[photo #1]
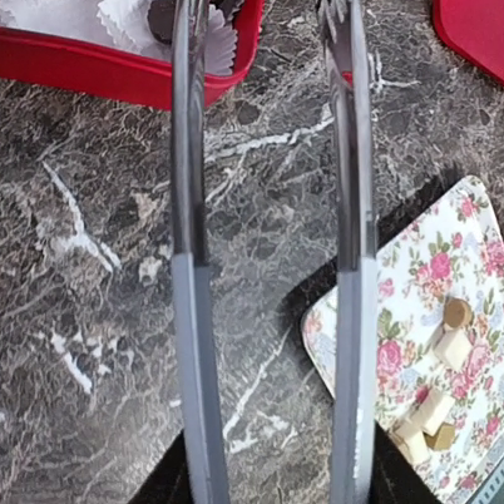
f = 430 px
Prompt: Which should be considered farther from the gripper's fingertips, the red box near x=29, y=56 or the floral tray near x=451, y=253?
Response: The floral tray.

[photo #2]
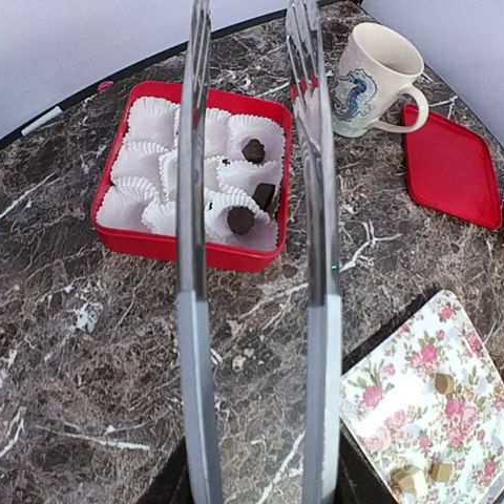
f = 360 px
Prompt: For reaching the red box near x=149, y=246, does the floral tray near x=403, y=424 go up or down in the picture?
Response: Up.

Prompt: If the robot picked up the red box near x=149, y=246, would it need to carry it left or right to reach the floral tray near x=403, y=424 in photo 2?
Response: Right.

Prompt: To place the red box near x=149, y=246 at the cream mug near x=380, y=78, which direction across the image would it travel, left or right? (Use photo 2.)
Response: Right.

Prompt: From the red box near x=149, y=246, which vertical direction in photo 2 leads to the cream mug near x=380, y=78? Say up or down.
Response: Up.

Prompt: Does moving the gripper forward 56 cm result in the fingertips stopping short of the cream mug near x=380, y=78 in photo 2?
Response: Nope.

